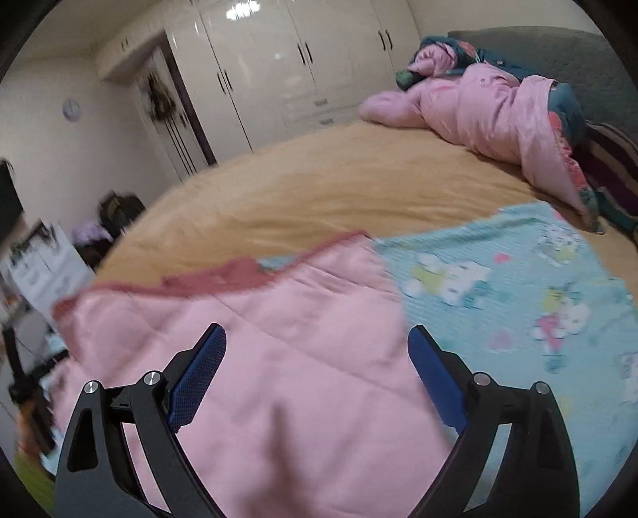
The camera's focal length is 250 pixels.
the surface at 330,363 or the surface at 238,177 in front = The surface at 330,363.
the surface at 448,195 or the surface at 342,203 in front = The surface at 448,195.
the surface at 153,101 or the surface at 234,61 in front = The surface at 234,61.
